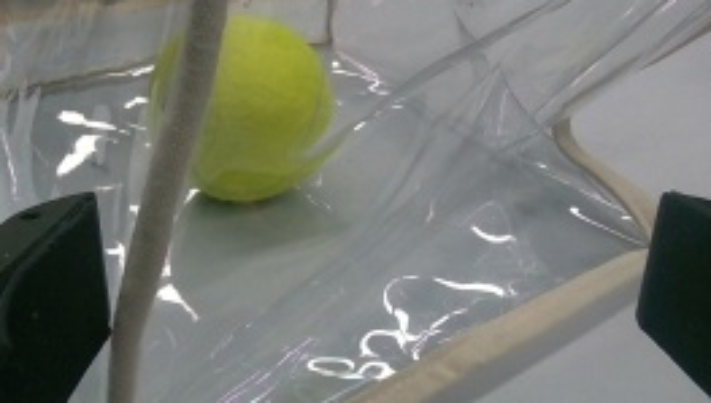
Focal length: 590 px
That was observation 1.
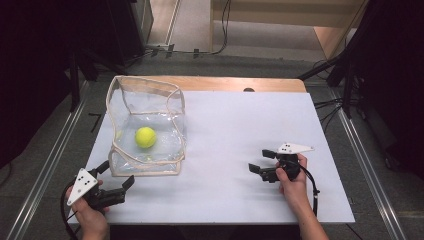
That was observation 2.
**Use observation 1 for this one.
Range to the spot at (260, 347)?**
Roughly 17.3 cm

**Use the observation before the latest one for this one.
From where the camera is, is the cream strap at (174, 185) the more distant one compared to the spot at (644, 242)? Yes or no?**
No

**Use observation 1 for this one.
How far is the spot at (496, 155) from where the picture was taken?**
Roughly 27.9 cm

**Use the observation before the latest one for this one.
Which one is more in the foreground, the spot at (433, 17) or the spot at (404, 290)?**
The spot at (404, 290)

